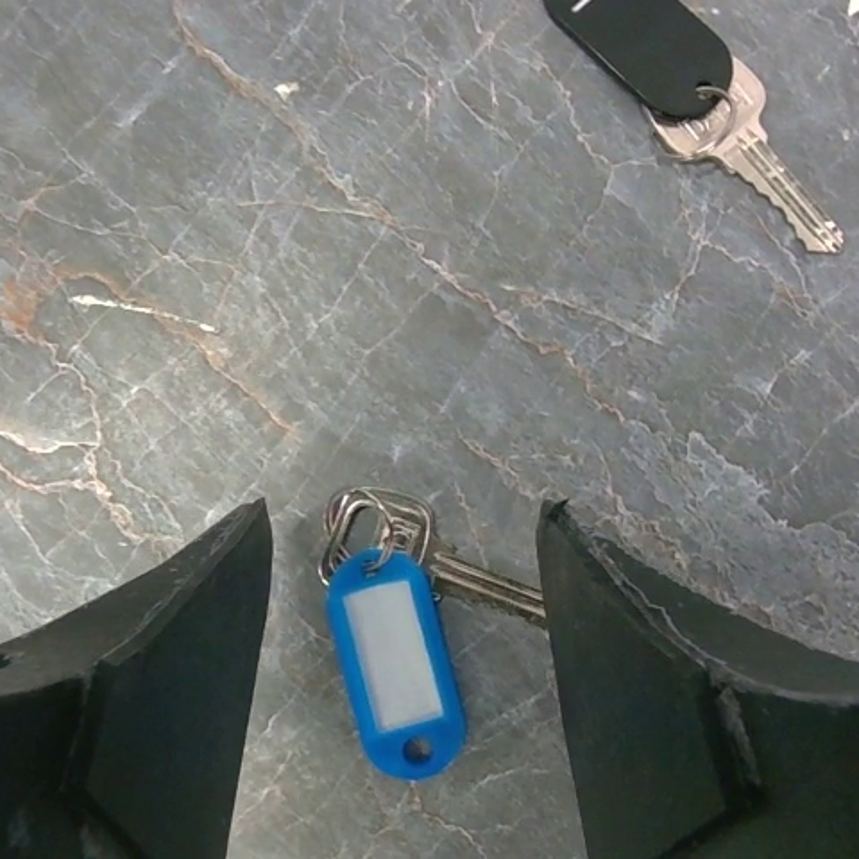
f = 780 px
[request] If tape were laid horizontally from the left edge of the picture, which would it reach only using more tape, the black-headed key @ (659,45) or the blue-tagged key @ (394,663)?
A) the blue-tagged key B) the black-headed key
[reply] B) the black-headed key
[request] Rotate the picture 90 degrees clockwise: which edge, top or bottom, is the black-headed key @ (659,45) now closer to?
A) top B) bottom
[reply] B) bottom
